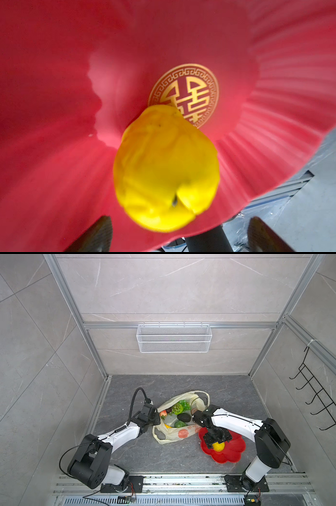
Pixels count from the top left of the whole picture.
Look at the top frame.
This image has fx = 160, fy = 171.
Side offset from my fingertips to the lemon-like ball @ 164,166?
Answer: 0.7 centimeters left
